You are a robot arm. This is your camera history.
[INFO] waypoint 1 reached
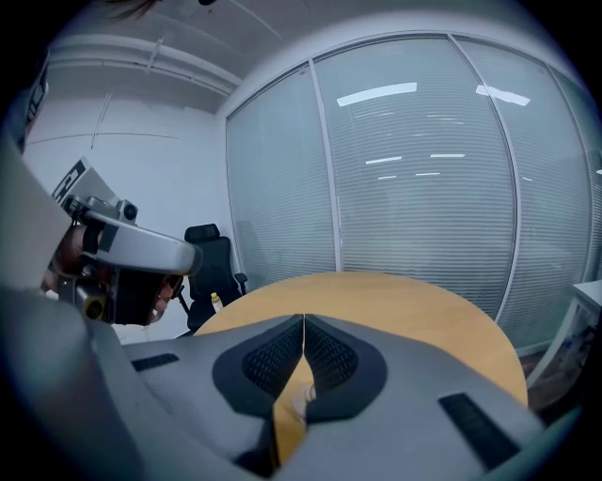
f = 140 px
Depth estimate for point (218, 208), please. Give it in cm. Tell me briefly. Looks like 140.9 centimeters.
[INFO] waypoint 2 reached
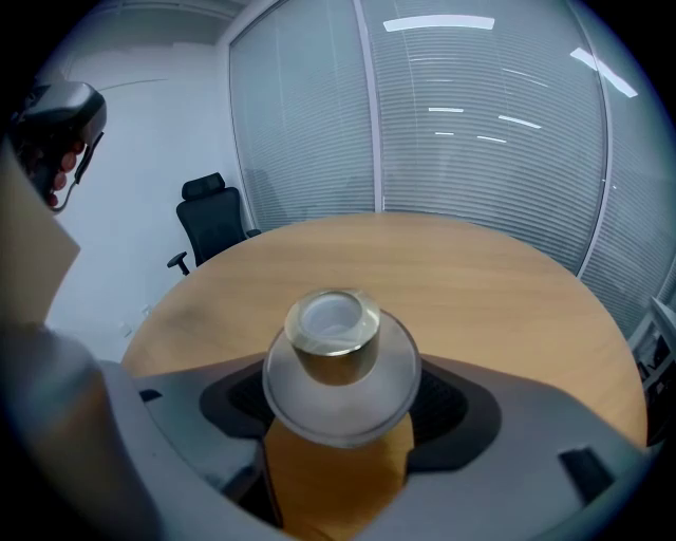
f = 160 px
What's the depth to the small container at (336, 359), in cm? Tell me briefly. Looks like 6.0 centimeters.
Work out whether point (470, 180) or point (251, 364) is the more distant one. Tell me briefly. The more distant is point (470, 180).
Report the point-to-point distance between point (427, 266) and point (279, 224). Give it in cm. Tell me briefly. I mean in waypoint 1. Somewhere around 99.5 centimeters.
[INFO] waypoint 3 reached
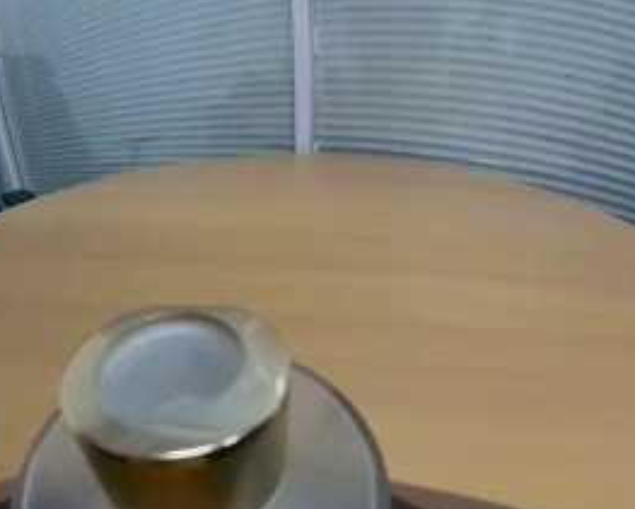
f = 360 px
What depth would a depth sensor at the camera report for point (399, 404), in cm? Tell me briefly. The depth is 16.8 centimeters.
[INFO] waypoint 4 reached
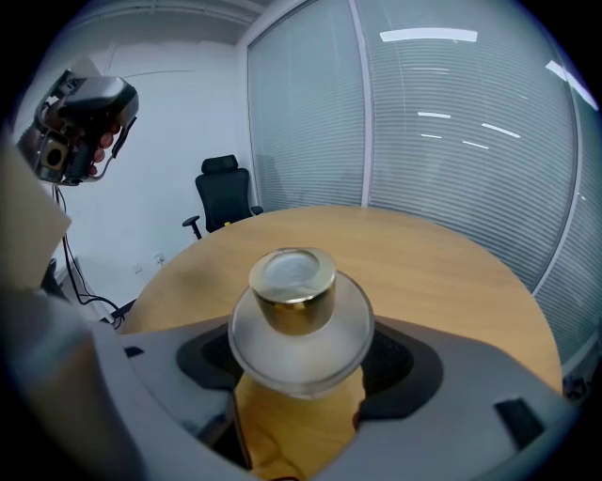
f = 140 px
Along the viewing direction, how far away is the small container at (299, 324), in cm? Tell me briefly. I'd say 6.6 centimeters.
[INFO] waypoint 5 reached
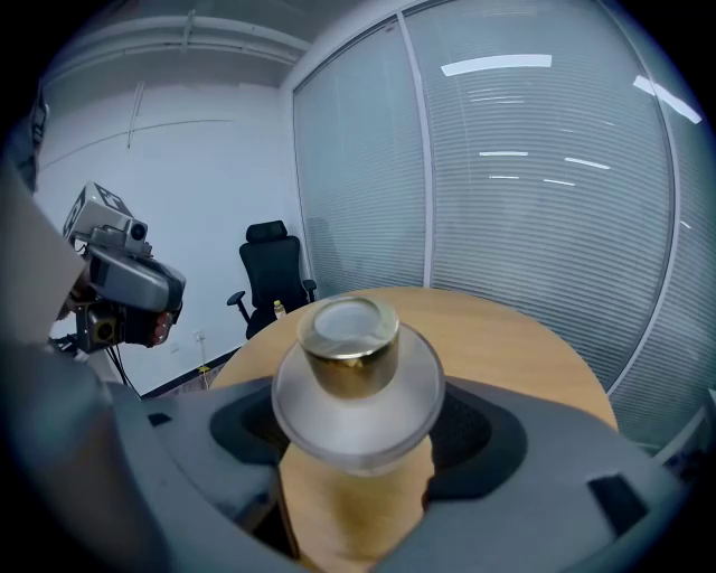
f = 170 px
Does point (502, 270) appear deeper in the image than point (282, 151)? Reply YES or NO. NO
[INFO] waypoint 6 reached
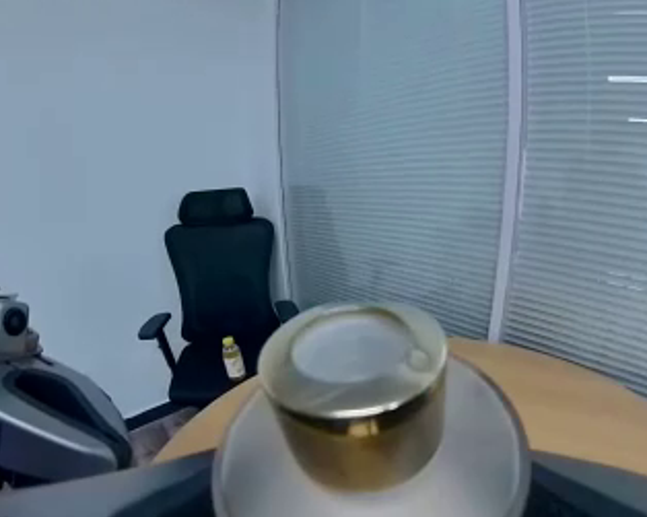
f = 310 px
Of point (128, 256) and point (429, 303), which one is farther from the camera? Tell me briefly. Probably point (128, 256).
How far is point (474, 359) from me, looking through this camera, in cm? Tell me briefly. Close to 67.3 centimeters.
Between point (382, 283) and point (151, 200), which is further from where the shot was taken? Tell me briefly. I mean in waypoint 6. Point (151, 200) is farther.
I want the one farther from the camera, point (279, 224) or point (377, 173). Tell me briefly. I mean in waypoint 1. I'd go with point (279, 224).
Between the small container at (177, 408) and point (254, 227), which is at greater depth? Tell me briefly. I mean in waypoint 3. It's point (254, 227).
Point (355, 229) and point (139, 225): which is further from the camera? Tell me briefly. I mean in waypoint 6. Point (139, 225) is further.
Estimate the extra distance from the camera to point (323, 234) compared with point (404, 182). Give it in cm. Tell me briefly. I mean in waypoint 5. My estimate is 50.7 centimeters.
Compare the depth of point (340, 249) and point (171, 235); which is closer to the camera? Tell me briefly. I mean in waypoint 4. Should be point (340, 249).
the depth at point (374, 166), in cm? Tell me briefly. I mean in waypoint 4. Close to 62.8 centimeters.
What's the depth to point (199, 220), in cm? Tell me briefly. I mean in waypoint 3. Close to 37.6 centimeters.
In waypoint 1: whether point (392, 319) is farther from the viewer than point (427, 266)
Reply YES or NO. NO
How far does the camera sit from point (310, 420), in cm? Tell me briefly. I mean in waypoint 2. Roughly 6.1 centimeters from the viewpoint.
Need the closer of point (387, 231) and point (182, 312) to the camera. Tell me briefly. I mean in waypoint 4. Point (182, 312), it seems.
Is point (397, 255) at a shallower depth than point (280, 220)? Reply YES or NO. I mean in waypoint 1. YES
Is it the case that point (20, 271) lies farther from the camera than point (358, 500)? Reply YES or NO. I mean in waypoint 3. YES
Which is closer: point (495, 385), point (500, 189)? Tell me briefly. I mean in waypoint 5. Point (495, 385) is closer.
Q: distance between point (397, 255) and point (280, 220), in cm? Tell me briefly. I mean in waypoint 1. It's about 80.9 centimeters.
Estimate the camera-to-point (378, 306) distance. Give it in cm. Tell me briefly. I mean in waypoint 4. Roughly 18.2 centimeters from the viewpoint.
